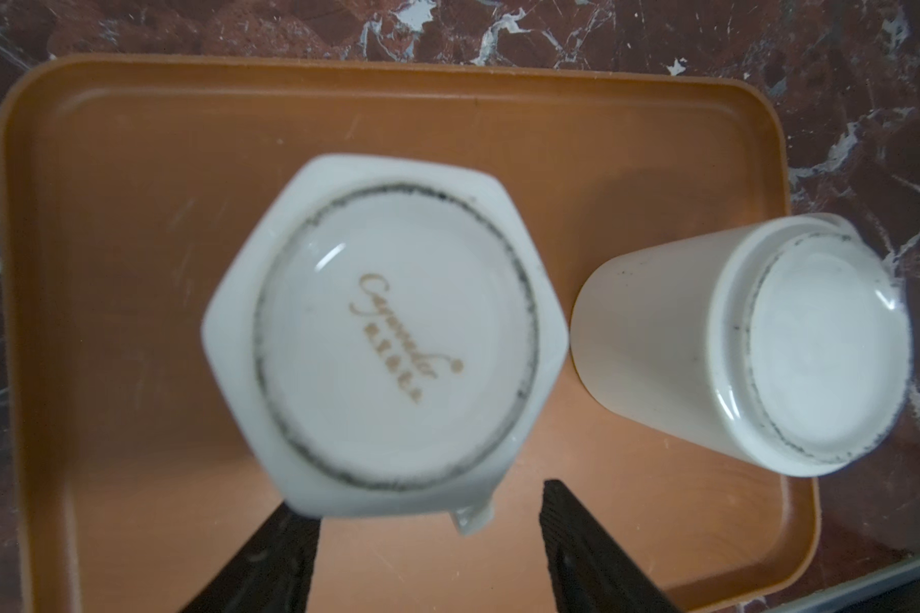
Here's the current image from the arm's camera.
State the lateral offset of the orange tray seen at (x=154, y=185) with respect to the gripper tips. left by 0.118 m
which direction should the robot hand go, and how much, to face the faceted mug seen at (x=387, y=335) straight on left by 0.006 m and up by 0.058 m
How far forward along the tool axis does the orange tray seen at (x=154, y=185) sit relative to the gripper's fingertips? approx. 0.095 m
